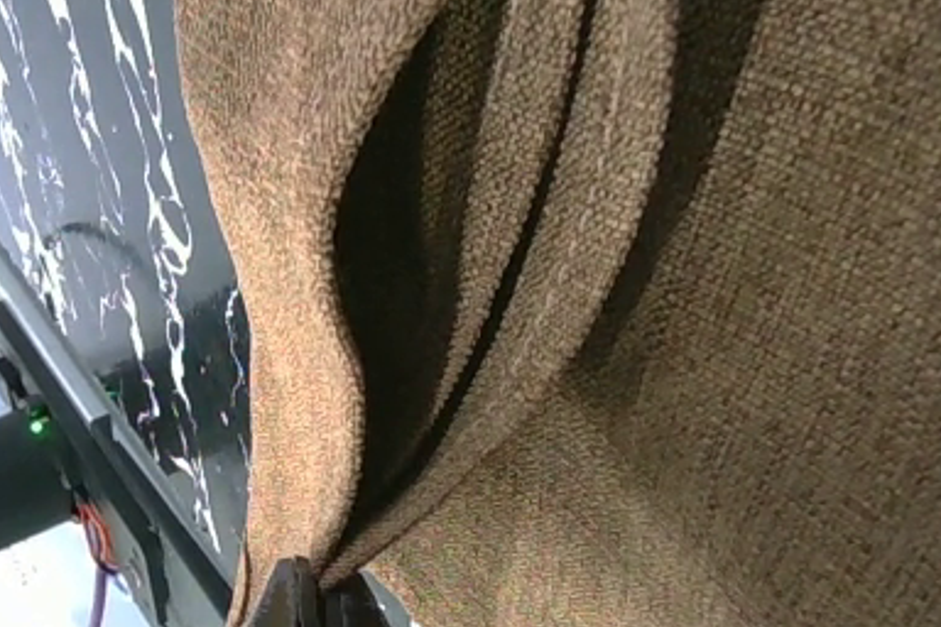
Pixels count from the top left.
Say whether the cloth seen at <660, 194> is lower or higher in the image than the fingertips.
higher
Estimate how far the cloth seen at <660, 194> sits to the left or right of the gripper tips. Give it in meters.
right by 0.035
